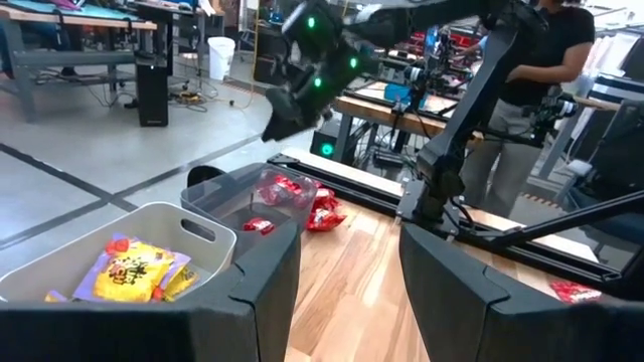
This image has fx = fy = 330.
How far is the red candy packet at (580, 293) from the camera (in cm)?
57.8
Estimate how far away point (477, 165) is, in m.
1.65
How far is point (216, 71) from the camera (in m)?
5.12
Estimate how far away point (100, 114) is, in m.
3.17
